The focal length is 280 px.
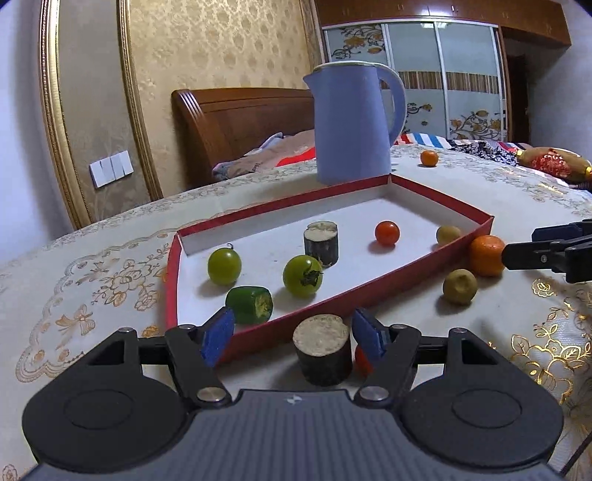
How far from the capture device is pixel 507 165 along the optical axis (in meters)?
0.537

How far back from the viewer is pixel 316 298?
0.750 feet

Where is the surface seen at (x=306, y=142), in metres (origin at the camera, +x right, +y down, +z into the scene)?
(0.079, -0.609, 1.556)

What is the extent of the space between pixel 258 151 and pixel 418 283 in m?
1.312

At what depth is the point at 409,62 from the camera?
2.707 meters

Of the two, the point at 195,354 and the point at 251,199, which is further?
the point at 251,199

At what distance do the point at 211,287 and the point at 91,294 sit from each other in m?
0.174

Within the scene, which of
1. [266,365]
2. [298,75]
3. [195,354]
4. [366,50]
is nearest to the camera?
[195,354]

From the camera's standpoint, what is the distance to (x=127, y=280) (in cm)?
29.4

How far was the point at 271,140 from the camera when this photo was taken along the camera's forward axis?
159.3cm

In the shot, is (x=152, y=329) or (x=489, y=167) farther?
(x=489, y=167)

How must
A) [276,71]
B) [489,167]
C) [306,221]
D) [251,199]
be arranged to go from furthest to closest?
[276,71] → [489,167] → [251,199] → [306,221]

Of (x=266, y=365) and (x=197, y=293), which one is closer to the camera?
(x=266, y=365)

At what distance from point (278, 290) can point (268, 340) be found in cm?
7.4

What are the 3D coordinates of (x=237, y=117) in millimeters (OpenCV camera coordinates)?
(-308, -708, 1396)

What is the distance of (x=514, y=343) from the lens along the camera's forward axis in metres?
0.143

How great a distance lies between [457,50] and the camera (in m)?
2.323

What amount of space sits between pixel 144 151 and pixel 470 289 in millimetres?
1114

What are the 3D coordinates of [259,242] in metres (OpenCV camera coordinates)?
(-0.041, -0.004, 0.327)

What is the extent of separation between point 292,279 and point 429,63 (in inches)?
146.38

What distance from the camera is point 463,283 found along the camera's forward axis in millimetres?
185

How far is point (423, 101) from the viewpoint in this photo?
2898mm

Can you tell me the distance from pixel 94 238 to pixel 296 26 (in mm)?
2797
